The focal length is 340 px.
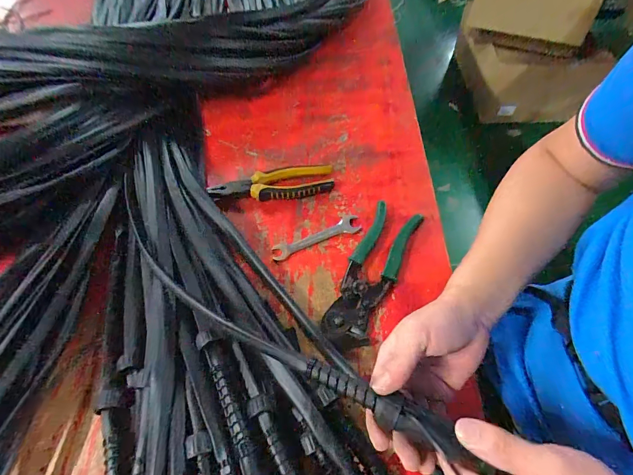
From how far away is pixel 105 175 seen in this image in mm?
512

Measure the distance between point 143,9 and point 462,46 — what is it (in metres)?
1.441

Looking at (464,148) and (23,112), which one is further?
(464,148)

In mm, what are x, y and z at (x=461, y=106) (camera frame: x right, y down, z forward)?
(721, -652, 1673)

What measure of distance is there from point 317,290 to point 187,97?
0.444 meters

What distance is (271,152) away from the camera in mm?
582

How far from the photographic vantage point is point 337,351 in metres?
0.391

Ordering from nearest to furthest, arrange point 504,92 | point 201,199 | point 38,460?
point 38,460 < point 201,199 < point 504,92

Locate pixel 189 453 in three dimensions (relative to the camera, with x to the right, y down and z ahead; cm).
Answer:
(-11.5, 19.7, 30.6)

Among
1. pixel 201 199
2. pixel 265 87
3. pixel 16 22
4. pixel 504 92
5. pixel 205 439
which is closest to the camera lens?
pixel 205 439

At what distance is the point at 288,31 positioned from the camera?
660 mm

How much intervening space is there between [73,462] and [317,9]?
0.819 metres

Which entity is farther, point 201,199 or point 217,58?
point 217,58

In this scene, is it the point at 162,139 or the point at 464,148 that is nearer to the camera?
the point at 162,139

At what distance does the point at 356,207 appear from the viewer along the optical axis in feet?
1.692

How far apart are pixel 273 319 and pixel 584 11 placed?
6.010 ft

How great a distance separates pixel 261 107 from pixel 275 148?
140mm

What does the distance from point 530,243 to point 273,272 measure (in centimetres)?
30.5

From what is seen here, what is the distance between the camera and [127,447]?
1.079ft

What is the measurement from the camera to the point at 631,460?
283 mm

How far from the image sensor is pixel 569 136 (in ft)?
1.259

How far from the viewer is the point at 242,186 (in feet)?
1.723

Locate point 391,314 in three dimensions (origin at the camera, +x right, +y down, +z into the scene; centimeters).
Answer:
(9.4, 9.6, 41.9)
